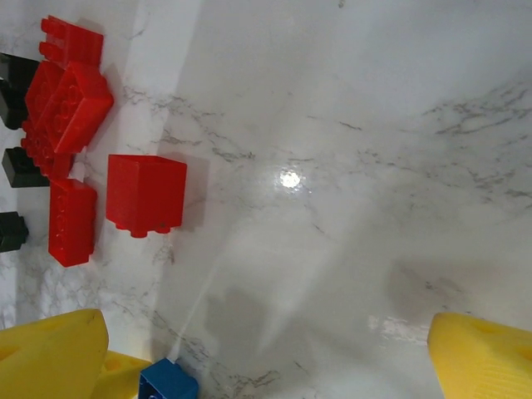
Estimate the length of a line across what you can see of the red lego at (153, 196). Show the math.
Actual size ≈ 4.2 cm
Opposite edges: (107, 195), (183, 198)
Size in the image = √((183 − 107)² + (198 − 195)²) = 76 px
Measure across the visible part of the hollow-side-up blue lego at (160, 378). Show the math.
Actual size ≈ 3.4 cm
Opposite edges: (140, 378), (194, 378)
Size in the image = 194 − 140 = 54 px
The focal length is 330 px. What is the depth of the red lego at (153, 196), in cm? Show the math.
Distance from the camera = focal length × actual size / size in the image = 330 × 4.2 / 76 = 18.2 cm
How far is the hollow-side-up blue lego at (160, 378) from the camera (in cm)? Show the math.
Distance from the camera = focal length × actual size / size in the image = 330 × 3.4 / 54 = 20.8 cm
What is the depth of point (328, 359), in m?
0.146
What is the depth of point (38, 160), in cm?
26.9
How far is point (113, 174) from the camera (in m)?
0.182
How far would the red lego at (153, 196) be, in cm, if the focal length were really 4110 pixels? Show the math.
Distance from the camera = focal length × actual size / size in the image = 4110 × 4.2 / 76 = 227.1 cm
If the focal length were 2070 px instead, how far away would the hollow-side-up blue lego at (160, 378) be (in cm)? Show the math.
Distance from the camera = focal length × actual size / size in the image = 2070 × 3.4 / 54 = 130.3 cm
